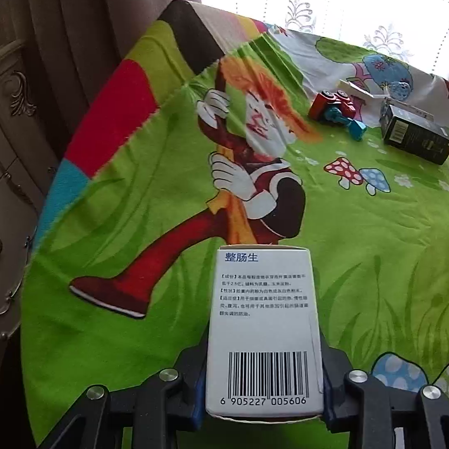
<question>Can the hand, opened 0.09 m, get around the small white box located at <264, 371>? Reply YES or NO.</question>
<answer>YES.</answer>
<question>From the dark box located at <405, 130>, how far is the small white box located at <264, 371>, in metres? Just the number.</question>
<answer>0.278</answer>
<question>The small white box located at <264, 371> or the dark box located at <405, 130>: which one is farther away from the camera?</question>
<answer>dark box</answer>
